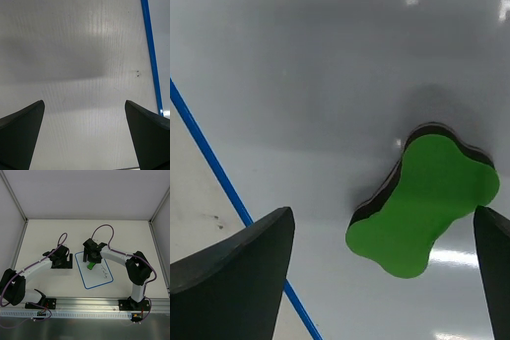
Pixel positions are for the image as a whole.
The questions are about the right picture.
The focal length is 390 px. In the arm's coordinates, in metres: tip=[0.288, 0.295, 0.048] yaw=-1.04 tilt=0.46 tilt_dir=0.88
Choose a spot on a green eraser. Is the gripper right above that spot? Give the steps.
Green eraser: at (423, 203)
Spot straight below the gripper: (389, 198)
Gap right in the image ≈ 0.014 m
Gap up in the image ≈ 0.000 m
Image right, in the arm's axes = (cos(yaw), sin(yaw)) = (cos(-1.04), sin(-1.04)) = (0.506, -0.862)
Image up, in the arm's axes = (-sin(yaw), cos(yaw)) = (0.862, 0.506)
Move = gap right * image right + gap up * image up = 0.014 * (0.506, -0.862) + 0.000 * (0.862, 0.506) = (0.007, -0.012) m
Target = tip + move = (0.288, 0.295) + (0.007, -0.012) = (0.295, 0.283) m
Distance to move = sqrt(0.007^2 + (-0.012)^2) = 0.014 m
Lined up (within 0.02 m)? 0.014 < 0.02, so yes
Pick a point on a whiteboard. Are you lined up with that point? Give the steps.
Whiteboard: at (316, 50)
Spot straight below the gripper: (389, 198)
Gap right in the image ≈ -0.033 m
Gap up in the image ≈ 0.059 m
Image right, in the arm's axes = (cos(yaw), sin(yaw)) = (cos(-1.04), sin(-1.04)) = (0.506, -0.862)
Image up, in the arm's axes = (-sin(yaw), cos(yaw)) = (0.862, 0.506)
Move = gap right * image right + gap up * image up = -0.033 * (0.506, -0.862) + 0.059 * (0.862, 0.506) = (0.034, 0.058) m
Target = tip + move = (0.288, 0.295) + (0.034, 0.058) = (0.322, 0.353) m
Distance to move = sqrt(0.034^2 + 0.058^2) = 0.067 m
Lined up (within 0.02 m)? 0.067 >= 0.02, so no
